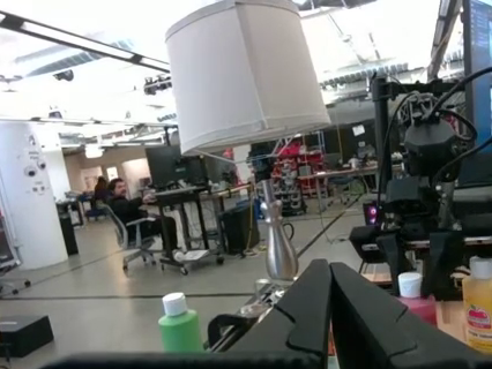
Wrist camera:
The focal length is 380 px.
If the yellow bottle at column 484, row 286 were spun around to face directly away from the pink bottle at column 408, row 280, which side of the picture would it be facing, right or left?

right

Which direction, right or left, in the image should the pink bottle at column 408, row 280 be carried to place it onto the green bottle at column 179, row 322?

left

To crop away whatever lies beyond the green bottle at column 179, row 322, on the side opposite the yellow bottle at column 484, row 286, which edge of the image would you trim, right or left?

left

